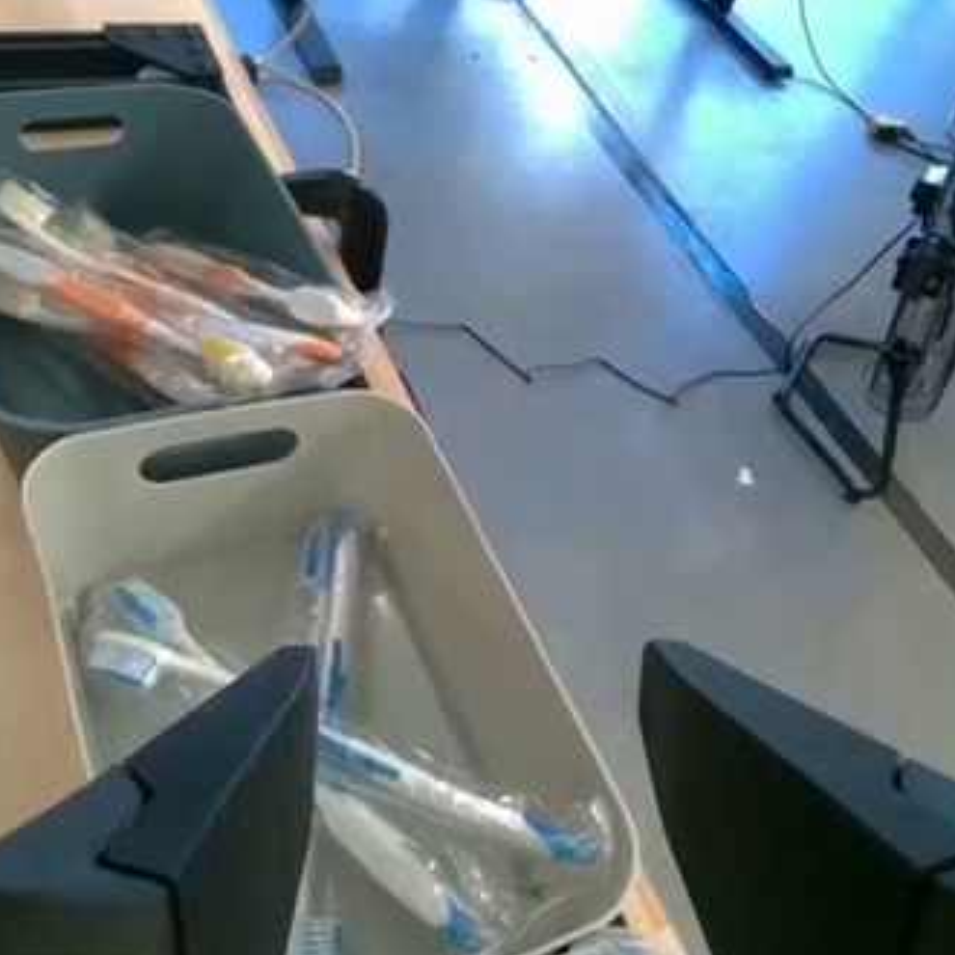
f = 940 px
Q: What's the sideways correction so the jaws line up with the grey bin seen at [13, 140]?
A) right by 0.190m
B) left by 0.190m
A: B
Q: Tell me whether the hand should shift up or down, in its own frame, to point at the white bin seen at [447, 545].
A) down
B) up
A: A
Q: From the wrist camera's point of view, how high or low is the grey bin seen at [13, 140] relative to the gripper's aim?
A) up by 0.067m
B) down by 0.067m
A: A
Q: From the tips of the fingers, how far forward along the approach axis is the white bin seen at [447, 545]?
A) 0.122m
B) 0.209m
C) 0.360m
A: B
